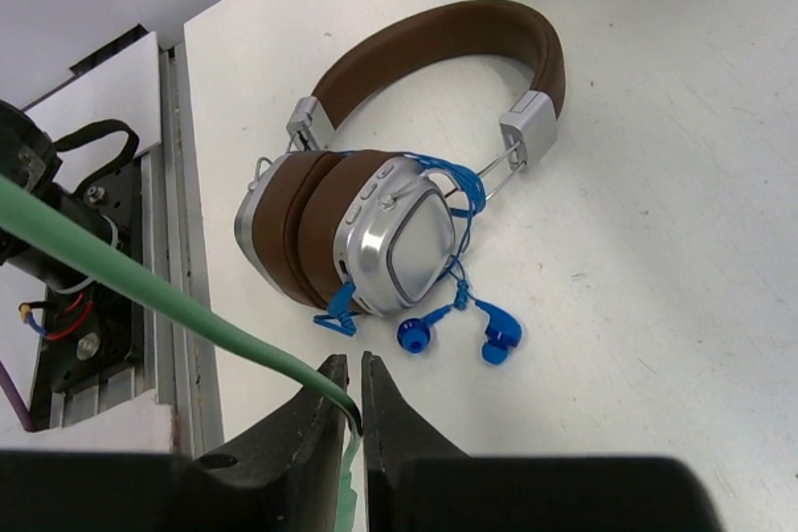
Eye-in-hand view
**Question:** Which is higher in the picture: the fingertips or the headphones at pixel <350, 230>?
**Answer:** the headphones at pixel <350, 230>

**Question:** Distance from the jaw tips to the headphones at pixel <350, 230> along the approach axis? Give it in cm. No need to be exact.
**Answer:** 9 centimeters

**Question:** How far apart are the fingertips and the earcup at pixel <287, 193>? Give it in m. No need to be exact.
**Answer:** 0.12 meters

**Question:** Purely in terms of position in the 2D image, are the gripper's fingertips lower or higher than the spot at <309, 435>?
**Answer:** higher

